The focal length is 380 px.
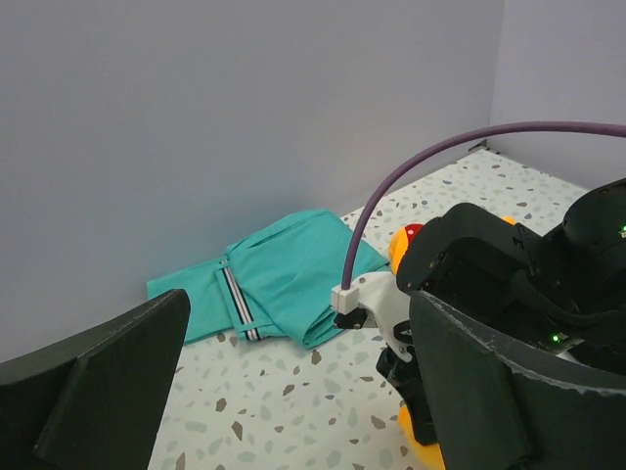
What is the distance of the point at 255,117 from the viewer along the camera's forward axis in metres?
0.622

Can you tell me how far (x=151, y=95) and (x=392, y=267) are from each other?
0.434 m

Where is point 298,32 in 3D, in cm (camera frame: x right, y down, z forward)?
(-3.2, -32.0, 59.1)

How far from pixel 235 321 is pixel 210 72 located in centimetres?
36.8

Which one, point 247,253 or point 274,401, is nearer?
point 274,401

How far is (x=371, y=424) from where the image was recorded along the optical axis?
1.482 feet

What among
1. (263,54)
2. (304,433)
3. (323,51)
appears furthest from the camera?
(323,51)

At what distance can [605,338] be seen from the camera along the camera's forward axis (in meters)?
0.208

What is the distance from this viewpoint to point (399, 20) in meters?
0.670

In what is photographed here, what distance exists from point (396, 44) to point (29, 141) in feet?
1.964

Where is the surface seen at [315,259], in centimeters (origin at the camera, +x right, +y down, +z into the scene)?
(-0.6, 3.6, 63.1)

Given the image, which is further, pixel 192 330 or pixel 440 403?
pixel 192 330

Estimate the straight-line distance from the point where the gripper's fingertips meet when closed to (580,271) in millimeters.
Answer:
172

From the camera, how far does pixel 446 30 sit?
2.402 feet

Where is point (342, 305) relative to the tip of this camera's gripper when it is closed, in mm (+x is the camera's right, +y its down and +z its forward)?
(27, 29, 155)

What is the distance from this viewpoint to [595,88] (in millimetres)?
697

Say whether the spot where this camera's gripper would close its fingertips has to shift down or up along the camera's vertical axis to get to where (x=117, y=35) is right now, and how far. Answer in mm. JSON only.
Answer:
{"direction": "up", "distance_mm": 281}

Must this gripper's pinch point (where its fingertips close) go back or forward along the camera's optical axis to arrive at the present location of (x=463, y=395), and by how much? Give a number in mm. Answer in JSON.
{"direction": "back", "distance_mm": 50}

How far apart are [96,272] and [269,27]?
0.471 metres

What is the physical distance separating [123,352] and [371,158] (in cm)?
73.6

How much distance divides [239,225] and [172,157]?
176mm

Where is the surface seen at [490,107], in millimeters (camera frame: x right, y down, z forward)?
(410, -313, 906)

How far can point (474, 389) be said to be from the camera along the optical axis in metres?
0.090

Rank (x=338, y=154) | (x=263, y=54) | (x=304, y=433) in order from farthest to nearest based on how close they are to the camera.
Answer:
(x=338, y=154) > (x=263, y=54) > (x=304, y=433)

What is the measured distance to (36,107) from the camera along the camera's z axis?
18.64 inches

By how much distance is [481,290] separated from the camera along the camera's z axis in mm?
229
